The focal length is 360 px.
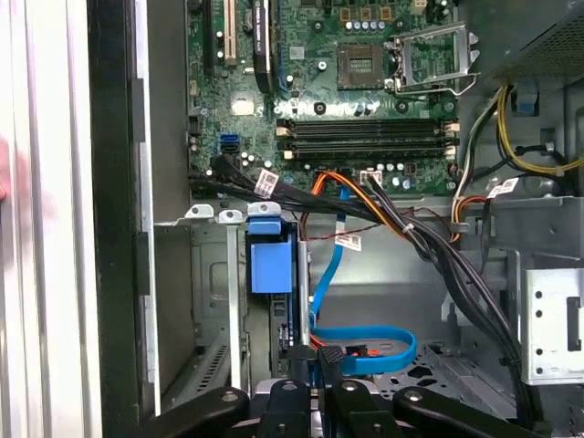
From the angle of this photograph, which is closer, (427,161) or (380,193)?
(380,193)

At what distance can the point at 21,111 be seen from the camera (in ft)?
1.151

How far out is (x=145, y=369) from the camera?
182 millimetres

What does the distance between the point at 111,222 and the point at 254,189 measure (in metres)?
0.114

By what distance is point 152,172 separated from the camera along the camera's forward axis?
182 millimetres

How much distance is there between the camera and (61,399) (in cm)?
35.3

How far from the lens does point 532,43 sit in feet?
0.788

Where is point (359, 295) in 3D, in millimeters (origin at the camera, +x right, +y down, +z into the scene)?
(67, 70, 351)

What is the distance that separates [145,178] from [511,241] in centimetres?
24.4

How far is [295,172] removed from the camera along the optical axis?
33.0 centimetres

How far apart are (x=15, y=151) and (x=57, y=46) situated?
0.110 meters

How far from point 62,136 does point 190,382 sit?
0.267 meters

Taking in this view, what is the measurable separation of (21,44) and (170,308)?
0.306 metres

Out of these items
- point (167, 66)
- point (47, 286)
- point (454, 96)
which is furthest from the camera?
point (47, 286)

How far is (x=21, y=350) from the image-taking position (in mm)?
352

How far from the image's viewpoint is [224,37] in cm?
31.7

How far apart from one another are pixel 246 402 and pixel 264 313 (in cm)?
9.0

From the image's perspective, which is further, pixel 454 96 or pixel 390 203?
pixel 454 96

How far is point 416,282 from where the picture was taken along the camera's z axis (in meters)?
0.350

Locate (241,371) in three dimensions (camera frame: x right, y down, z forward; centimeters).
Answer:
(-2.7, 8.2, 19.8)

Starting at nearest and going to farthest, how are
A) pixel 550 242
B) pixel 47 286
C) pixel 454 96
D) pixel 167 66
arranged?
pixel 550 242 → pixel 167 66 → pixel 454 96 → pixel 47 286

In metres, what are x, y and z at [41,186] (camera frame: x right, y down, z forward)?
(-0.243, -0.036, 0.351)

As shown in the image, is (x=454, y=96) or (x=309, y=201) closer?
(x=309, y=201)
